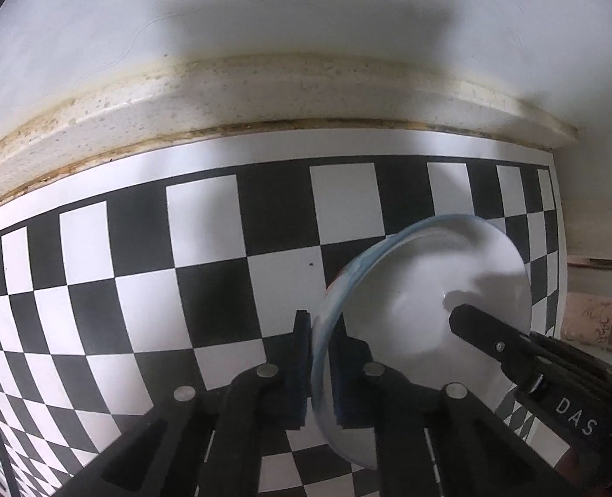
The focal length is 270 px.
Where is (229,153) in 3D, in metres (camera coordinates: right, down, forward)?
(-0.045, -0.056, 0.147)

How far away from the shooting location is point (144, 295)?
139mm

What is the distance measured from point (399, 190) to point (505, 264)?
0.083 m

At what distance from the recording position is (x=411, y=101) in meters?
0.150

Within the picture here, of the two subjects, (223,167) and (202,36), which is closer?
(202,36)

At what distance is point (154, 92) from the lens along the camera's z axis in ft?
0.360

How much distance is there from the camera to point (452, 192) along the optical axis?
0.568ft

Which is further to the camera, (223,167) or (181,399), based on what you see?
(223,167)

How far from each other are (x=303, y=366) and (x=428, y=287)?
9.9 centimetres

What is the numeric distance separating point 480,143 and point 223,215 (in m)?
0.209

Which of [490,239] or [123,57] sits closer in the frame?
[123,57]

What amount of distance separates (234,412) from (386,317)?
0.115m

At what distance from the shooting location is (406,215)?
16.7cm

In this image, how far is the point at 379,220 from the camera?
0.538 ft

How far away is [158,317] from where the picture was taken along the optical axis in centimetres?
14.0

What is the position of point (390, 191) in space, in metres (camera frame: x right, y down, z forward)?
(0.055, -0.037, 0.165)

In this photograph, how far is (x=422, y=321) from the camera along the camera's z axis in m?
0.151
